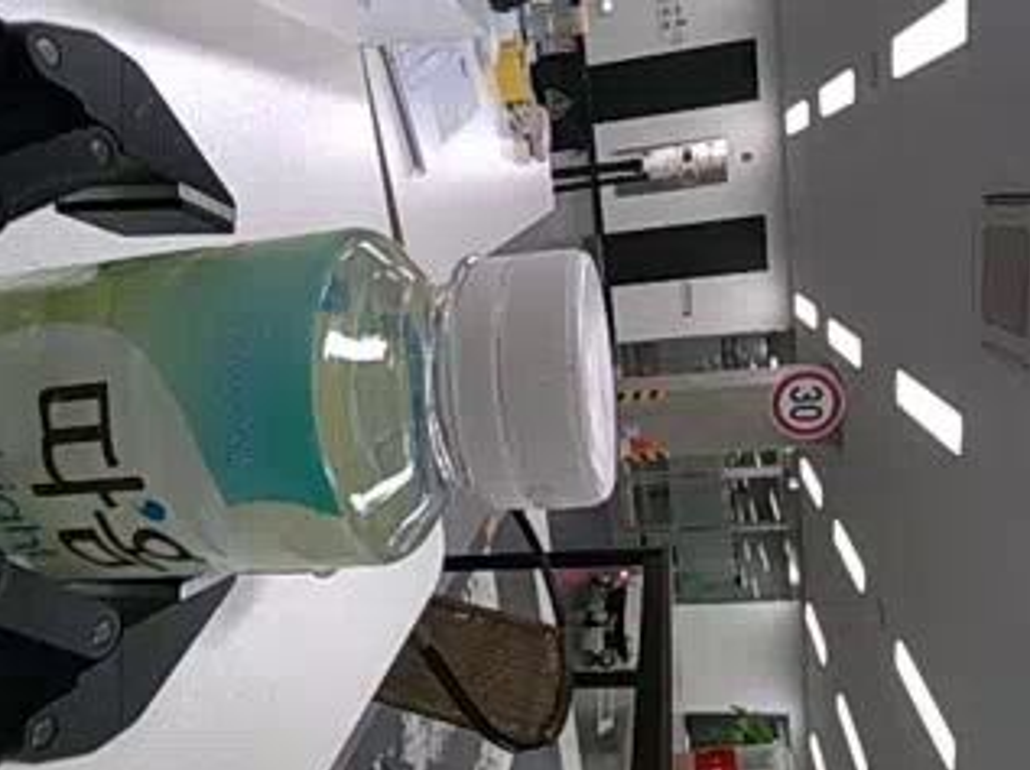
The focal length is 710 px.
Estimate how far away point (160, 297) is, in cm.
13.0
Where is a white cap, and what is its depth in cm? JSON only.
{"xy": [534, 410], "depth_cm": 12.9}
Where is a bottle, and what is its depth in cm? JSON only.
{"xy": [235, 407], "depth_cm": 12.1}
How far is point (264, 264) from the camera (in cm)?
13.0
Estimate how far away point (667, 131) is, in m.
7.687
